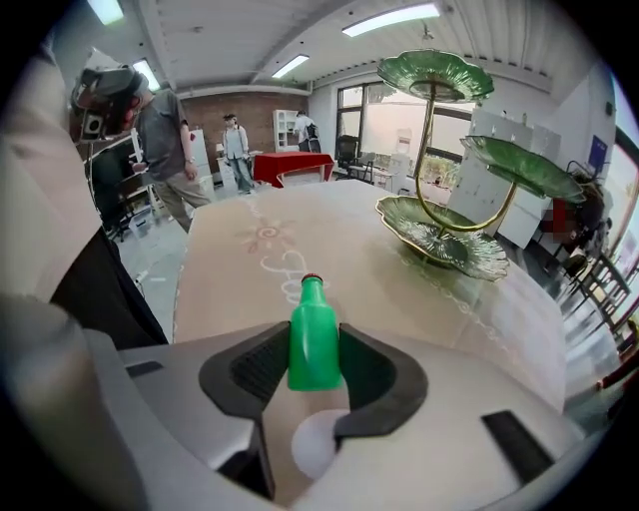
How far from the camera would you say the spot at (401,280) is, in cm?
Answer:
17.6 centimetres.
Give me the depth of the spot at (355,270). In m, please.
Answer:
0.190 metres.
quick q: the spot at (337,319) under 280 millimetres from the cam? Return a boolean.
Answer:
True
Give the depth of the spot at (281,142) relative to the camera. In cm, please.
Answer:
392.3 centimetres.
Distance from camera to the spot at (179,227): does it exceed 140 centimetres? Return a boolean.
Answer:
True
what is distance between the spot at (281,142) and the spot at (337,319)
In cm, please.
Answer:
520.7 centimetres.
